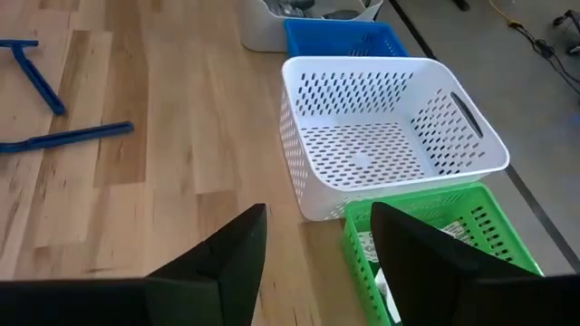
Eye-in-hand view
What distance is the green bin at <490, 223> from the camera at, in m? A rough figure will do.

Looks like 0.27 meters.

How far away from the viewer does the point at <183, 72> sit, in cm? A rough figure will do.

The camera is 36 centimeters from the point at <183, 72>.

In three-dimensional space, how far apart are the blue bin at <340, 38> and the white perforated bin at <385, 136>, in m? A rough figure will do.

Approximately 0.15 meters.

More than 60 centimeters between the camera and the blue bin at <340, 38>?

No.

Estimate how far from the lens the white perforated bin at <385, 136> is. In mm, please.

Maybe 365 millimeters.

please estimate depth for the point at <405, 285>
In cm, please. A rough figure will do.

About 8 centimeters from the camera.

